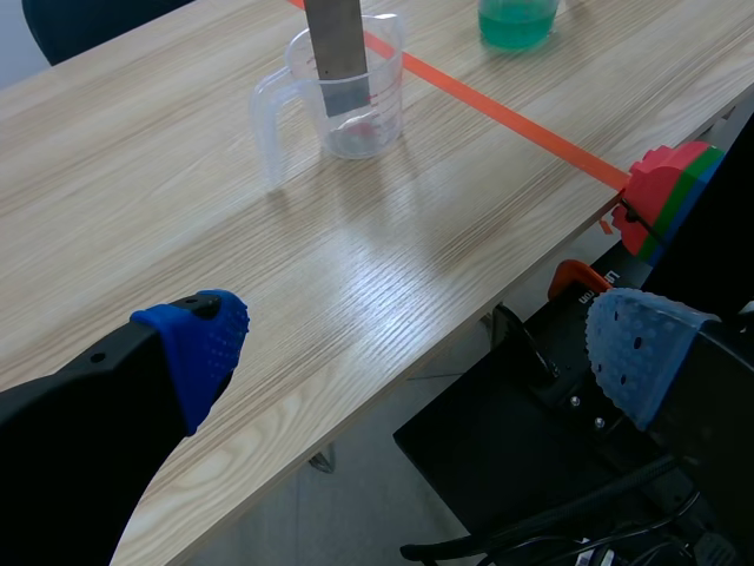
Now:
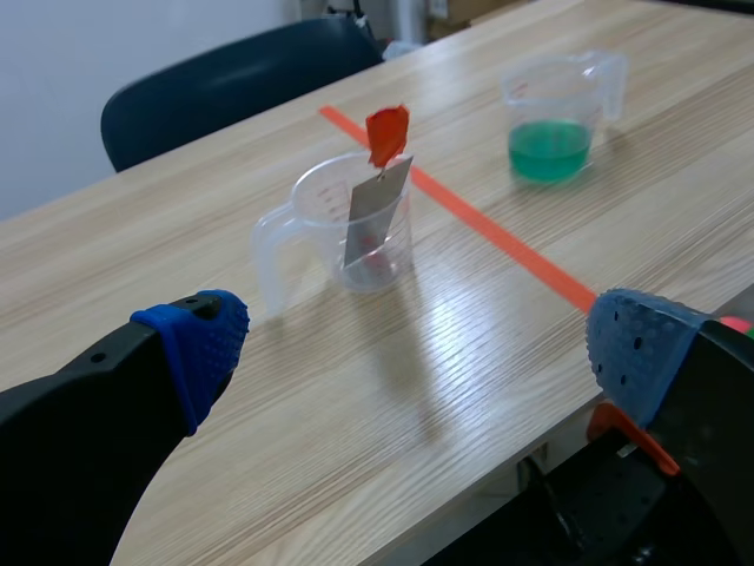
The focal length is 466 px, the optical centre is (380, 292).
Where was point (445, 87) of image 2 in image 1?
out of view
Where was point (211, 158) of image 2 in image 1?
[163, 45]
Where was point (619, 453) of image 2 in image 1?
[580, 300]
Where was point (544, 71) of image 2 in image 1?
out of view
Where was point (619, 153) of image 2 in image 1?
[581, 20]
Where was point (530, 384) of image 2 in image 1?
[523, 222]
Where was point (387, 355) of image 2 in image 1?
[390, 211]
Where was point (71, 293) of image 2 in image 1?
[44, 189]
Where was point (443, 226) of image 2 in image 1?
[425, 96]
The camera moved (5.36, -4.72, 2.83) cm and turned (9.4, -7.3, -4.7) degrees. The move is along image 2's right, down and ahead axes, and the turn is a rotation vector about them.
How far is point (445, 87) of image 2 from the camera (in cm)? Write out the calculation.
Match in image 1: out of view, so can't triangulate
Depth by eye ≈ 63.1 cm
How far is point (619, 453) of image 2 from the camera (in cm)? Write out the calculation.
Match in image 1: (580, 300)
Lens distortion: small
Without the rotation = (580, 300) rotated by (-9.4, 7.3, 4.7) degrees = (655, 401)
Shift in y = 401 − 453 = -52 px
Pixels from centre = 401 − 292 = 109 px
Depth = (focal length × move down − pixels from centre × move ahead) / shift = (466 × (-4.72) − 109 × 2.83) / (-52) = (-2199.52 − 308.47) / (-52) = -2507.99 / (-52) = 48.2 cm
